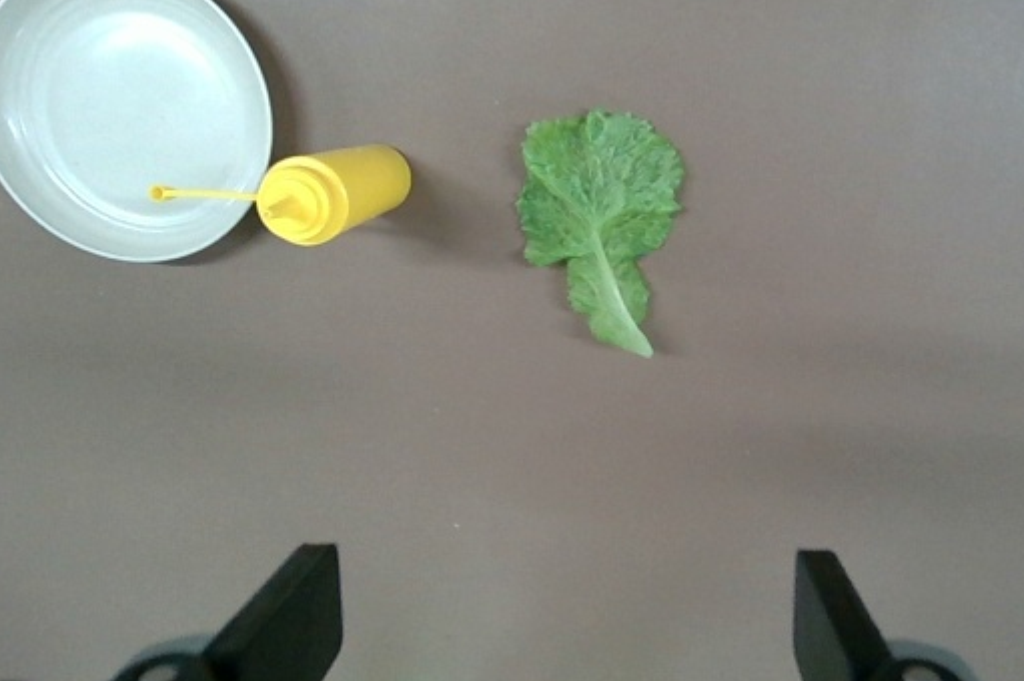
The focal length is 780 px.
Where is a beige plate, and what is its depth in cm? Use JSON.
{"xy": [123, 103], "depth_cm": 52.9}
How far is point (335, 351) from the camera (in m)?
0.575
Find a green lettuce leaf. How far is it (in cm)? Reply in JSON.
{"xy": [598, 203], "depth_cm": 53.0}
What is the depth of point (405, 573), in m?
0.616
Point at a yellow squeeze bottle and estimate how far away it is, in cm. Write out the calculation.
Location: (341, 191)
Endpoints: (315, 153), (351, 226)
Size in the image = √((351 − 315)² + (226 − 153)²) = 81 px
Actual size ≈ 4.3 cm
Depth = focal length × actual size ÷ size in the image = 780 × 4.3 ÷ 81 = 41.4 cm
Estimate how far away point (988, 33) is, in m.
0.524
